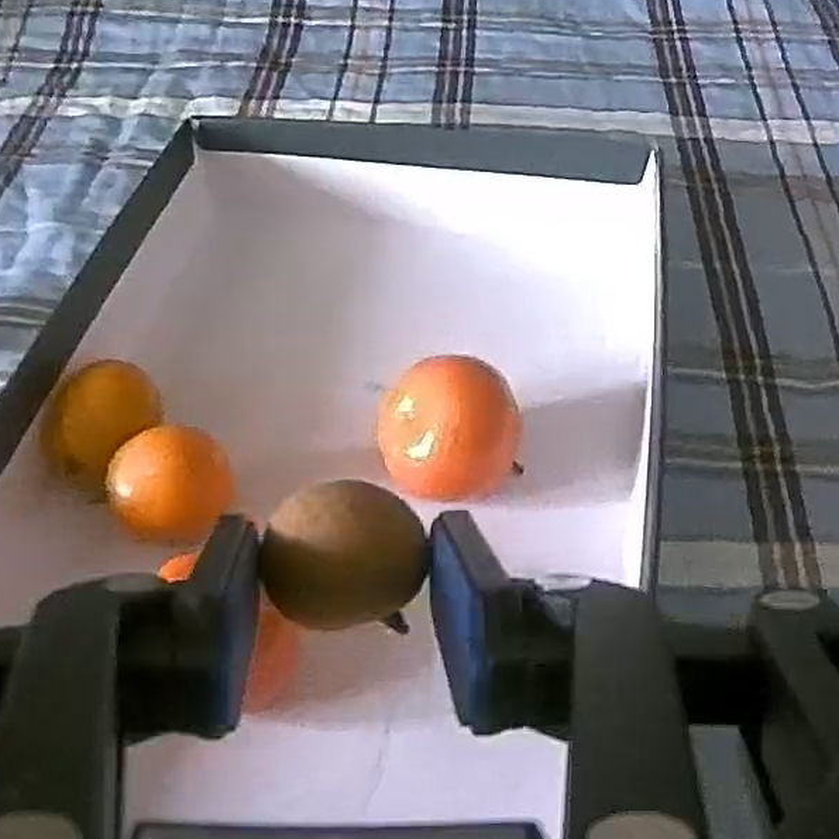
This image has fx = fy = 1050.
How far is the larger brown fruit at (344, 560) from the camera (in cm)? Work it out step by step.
True size ≈ 2.0 cm
Edge pixels: (344, 480), (344, 628)
Apparent size = 628 − 480 = 148 px
Depth = focal length × true size / apparent size = 1050 × 2.0 / 148 = 14.2 cm
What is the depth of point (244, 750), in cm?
23.0
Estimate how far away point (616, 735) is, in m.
0.069
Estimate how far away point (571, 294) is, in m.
0.340
